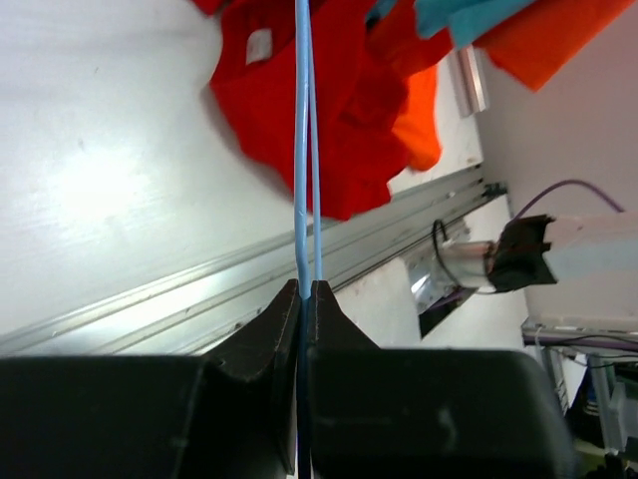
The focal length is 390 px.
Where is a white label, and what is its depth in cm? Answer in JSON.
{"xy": [260, 40], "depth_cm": 36.1}
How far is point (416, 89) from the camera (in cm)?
57.5
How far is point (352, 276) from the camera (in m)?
0.470
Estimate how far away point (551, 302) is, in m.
0.797
